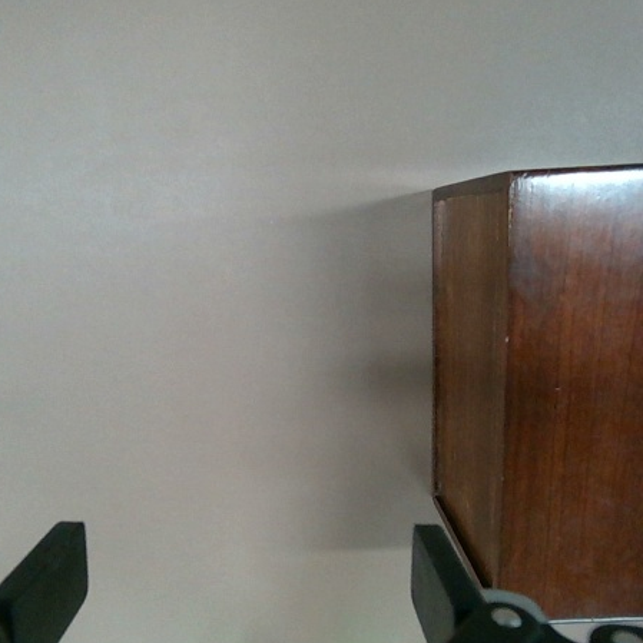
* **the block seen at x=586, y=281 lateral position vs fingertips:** right: 8.5 inches
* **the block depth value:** 14.8 inches
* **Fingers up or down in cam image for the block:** up
